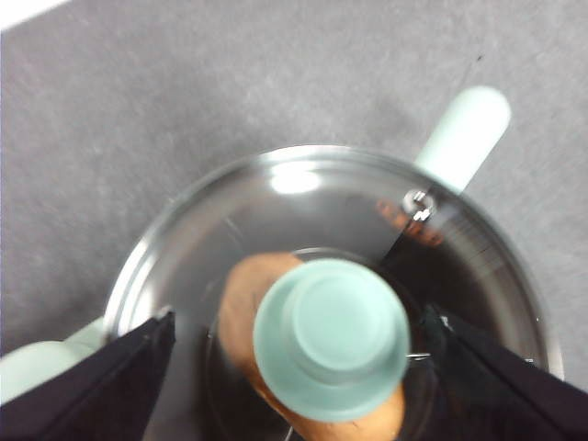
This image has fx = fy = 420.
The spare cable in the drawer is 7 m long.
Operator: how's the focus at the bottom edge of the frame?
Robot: Blurry, out of focus
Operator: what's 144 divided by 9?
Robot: 144 divided by 9 is 16.
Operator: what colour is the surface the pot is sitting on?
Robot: The surface is grey.
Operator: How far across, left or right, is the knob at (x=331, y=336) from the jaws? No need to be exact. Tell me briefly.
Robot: Best guess: 7 mm to the right.
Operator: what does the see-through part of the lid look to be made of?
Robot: It looks like clear glass.
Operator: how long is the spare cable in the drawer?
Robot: The spare cable is 7 m long.
